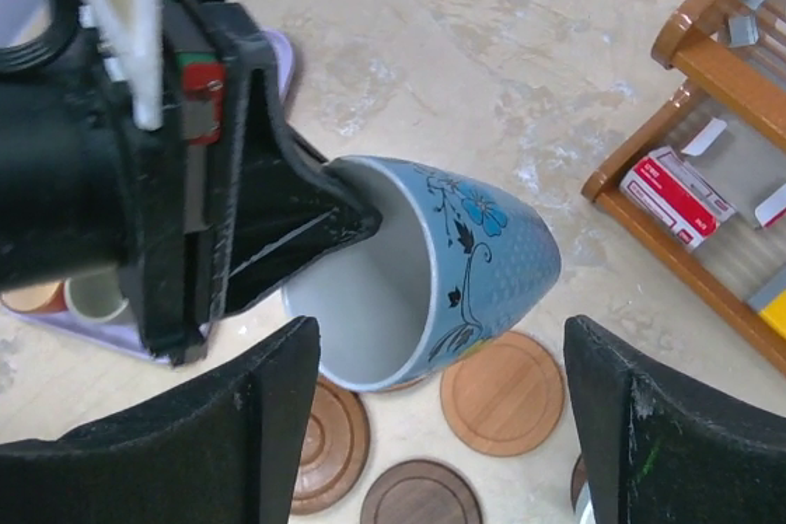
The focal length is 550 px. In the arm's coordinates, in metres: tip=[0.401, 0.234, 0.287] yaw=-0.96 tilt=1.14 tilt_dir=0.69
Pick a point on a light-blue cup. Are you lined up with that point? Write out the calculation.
Light-blue cup: pixel (461, 257)
Where the gripper would land if lowered vertically: (458, 338)
Gap right in the picture ≈ 0.003 m
Gap up in the picture ≈ 0.024 m
Picture right, in the arm's axes = (cos(yaw), sin(yaw)) = (cos(-0.96), sin(-0.96)) = (0.574, -0.819)
Picture up, in the arm's axes = (-sin(yaw), cos(yaw)) = (0.819, 0.574)
Move = gap right · picture right + gap up · picture up = 0.003 · (0.574, -0.819) + 0.024 · (0.819, 0.574) = (0.021, 0.011) m
Goal = tip + move = (0.401, 0.234) + (0.021, 0.011) = (0.422, 0.245) m
Distance to move = √(0.021² + 0.011²) = 0.024 m
Lined up (within 0.02 m)? 0.024 ≥ 0.02, so no
